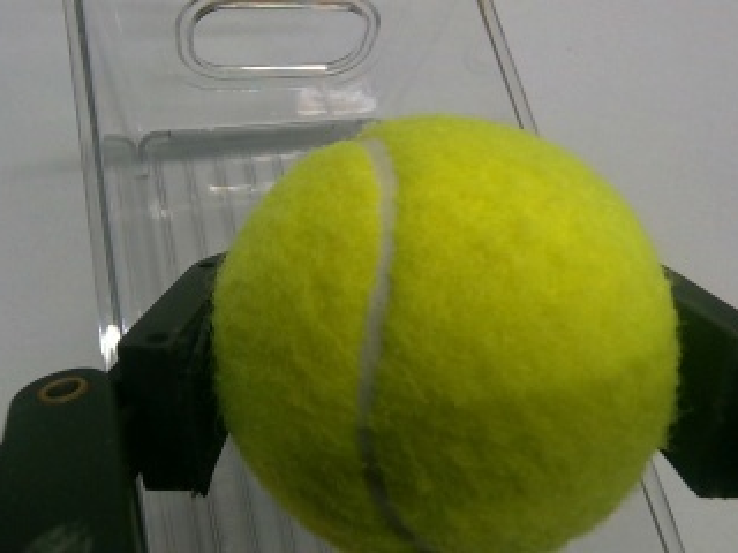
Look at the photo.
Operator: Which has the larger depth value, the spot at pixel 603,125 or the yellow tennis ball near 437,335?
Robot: the spot at pixel 603,125
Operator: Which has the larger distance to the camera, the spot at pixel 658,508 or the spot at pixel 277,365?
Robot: the spot at pixel 658,508
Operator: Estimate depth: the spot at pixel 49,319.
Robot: 156 mm
